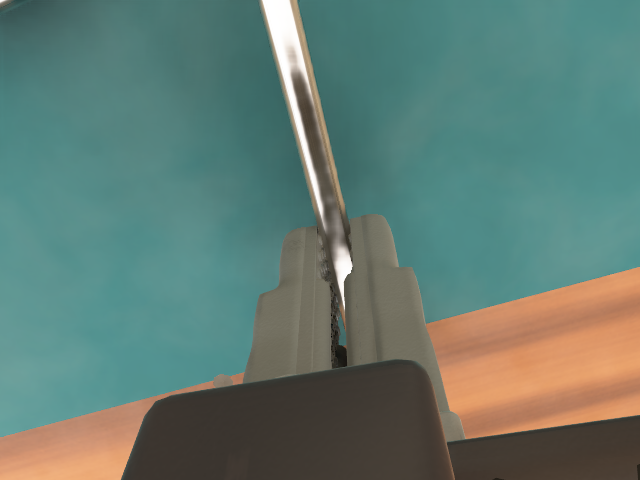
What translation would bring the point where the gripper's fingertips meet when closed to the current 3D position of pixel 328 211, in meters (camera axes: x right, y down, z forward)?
(-0.005, -0.014, -0.014)

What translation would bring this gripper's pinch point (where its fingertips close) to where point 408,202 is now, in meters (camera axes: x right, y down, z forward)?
(0.025, -0.019, 0.030)

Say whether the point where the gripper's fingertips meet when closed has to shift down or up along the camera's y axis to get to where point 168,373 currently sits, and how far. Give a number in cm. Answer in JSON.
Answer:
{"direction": "down", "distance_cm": 4.7}

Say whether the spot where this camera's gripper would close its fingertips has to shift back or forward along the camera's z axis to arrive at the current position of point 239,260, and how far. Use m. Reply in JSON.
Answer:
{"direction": "forward", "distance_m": 0.032}

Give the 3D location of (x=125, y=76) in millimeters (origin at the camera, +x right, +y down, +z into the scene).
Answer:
(-58, -48, 156)

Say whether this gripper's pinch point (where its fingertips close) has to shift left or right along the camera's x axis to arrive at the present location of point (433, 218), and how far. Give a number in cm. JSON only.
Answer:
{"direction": "right", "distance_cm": 3.4}

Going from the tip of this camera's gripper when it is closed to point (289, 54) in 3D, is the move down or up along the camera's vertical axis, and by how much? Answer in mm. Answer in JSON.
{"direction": "up", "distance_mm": 49}

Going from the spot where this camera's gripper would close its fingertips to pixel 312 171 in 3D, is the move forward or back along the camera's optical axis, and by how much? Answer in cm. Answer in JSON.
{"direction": "back", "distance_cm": 2.0}

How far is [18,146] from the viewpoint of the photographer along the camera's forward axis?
0.16 meters

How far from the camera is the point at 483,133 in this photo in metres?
0.18

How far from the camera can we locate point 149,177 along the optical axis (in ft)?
0.56

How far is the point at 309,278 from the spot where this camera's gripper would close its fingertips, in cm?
3.1

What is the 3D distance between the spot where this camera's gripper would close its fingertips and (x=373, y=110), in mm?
51

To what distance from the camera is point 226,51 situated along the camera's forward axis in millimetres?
156

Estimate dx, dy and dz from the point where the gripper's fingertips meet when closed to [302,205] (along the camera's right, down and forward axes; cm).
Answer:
(-1.3, -1.8, 2.5)

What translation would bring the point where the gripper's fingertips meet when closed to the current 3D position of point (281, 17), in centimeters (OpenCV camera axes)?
(-1.6, -5.6, -4.0)

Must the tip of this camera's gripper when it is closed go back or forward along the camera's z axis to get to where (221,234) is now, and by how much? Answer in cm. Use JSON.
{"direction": "forward", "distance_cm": 2.7}

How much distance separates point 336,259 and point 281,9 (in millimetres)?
68
